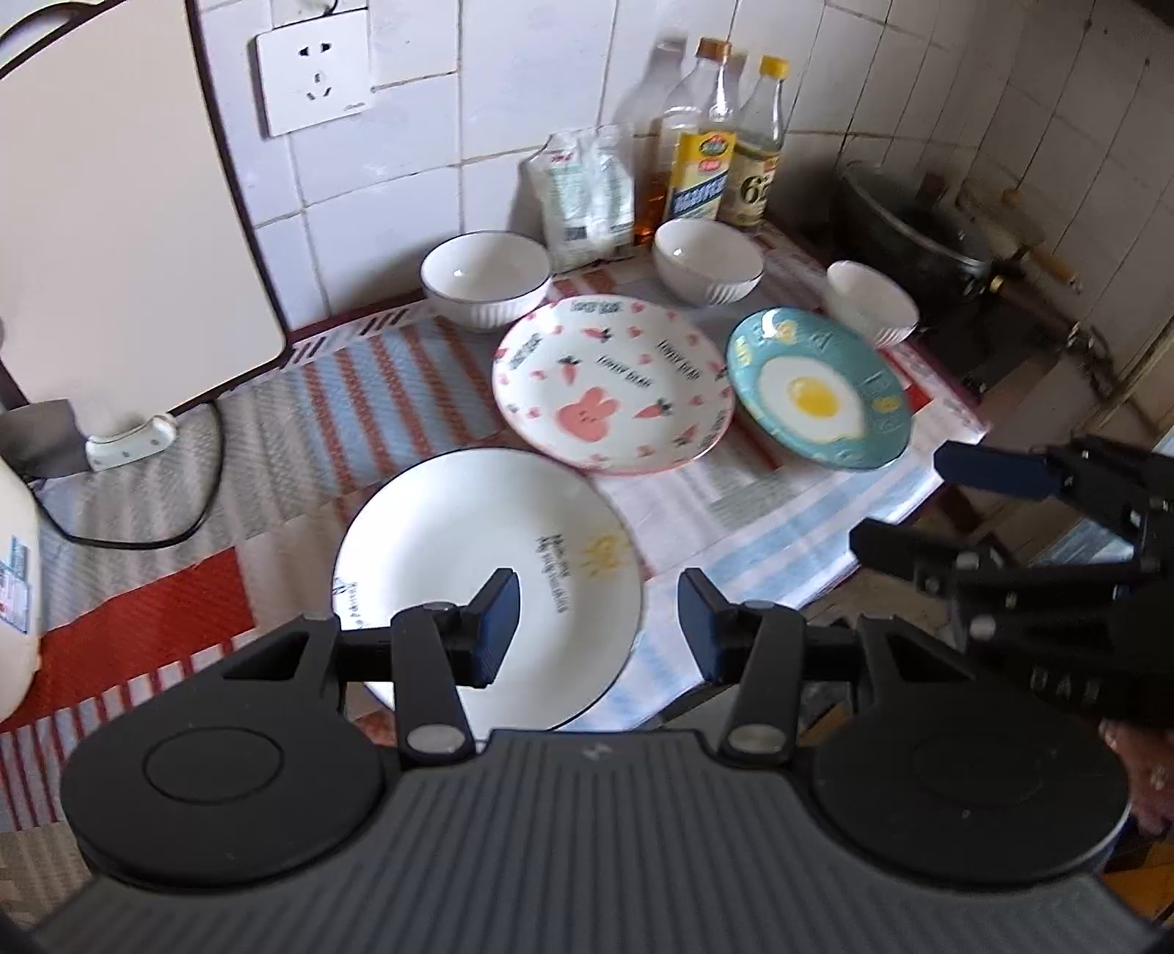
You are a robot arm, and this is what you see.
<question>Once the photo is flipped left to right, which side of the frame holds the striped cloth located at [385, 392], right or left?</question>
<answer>right</answer>
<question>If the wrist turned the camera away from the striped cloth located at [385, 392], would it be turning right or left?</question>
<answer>right</answer>
